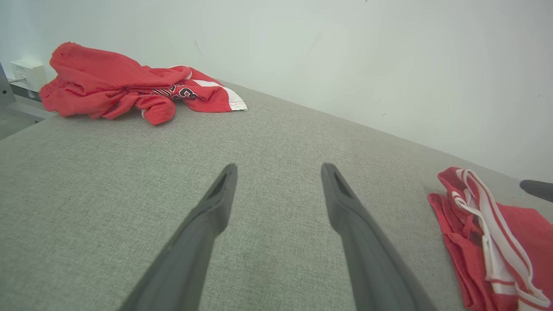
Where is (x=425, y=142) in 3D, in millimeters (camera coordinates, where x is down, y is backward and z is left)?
(-69, -646, -470)

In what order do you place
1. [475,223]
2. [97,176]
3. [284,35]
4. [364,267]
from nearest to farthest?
[364,267], [97,176], [475,223], [284,35]

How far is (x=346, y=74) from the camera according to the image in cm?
58.1

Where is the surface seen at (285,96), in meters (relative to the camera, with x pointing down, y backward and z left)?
(-0.208, -0.637, -0.027)

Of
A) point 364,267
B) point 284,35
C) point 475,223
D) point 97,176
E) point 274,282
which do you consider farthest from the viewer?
point 284,35

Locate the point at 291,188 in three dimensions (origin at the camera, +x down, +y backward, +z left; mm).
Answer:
(27, -237, -17)

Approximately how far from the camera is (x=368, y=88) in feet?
1.936

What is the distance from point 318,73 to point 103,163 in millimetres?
547

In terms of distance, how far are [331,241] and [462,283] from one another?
13.8 centimetres

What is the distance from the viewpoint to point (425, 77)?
0.553 metres

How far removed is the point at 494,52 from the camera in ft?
1.624

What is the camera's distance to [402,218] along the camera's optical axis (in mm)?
245

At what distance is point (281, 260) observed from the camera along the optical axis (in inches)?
7.06

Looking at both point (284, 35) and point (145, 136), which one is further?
point (284, 35)

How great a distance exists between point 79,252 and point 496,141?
95.4cm

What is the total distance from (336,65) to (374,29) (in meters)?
0.121

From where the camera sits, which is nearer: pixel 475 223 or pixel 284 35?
pixel 475 223

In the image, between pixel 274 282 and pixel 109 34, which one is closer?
pixel 274 282

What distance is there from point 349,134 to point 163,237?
13.17 inches

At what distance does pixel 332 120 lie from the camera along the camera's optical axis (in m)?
0.433

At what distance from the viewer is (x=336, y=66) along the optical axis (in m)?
0.573

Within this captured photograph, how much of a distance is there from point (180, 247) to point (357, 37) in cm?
63.0

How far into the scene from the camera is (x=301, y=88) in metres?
0.619
